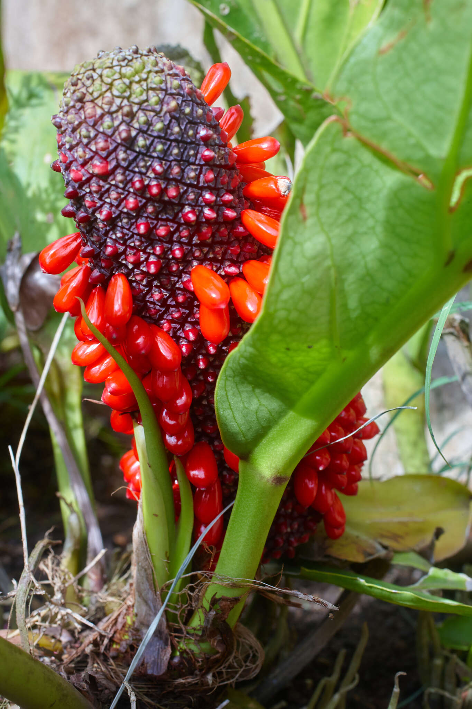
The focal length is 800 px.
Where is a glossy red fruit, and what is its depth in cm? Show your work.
Pixel: (118, 301)
Edge pixels: (117, 325), (119, 273)
Size in the image = sqrt((119 - 117)^2 + (325 - 273)^2) = 52 px
True size: about 1.2 cm
Distance from the camera = focal length * true size / size in the image = 800 * 1.2 / 52 = 18.5 cm
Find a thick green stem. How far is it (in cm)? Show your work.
Pixel: (246, 534)
Edge pixels: (200, 625), (265, 476)
Size in the image = sqrt((265 - 200)^2 + (625 - 476)^2) = 163 px
True size: about 4.0 cm
Distance from the camera = focal length * true size / size in the image = 800 * 4.0 / 163 = 19.6 cm
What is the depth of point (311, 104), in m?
0.175
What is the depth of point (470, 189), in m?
0.154
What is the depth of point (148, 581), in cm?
21.4
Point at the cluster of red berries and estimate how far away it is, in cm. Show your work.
Pixel: (177, 271)
Edge pixels: (110, 54), (266, 554)
Size in the image = sqrt((266 - 110)^2 + (554 - 54)^2) = 524 px
True size: about 12.6 cm
Distance from the camera = focal length * true size / size in the image = 800 * 12.6 / 524 = 19.2 cm
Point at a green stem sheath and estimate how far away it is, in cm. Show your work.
Pixel: (150, 466)
Edge pixels: (79, 298), (168, 577)
Size in the image = sqrt((168 - 79)^2 + (577 - 298)^2) = 293 px
True size: about 7.6 cm
Distance from the camera = focal length * true size / size in the image = 800 * 7.6 / 293 = 20.8 cm
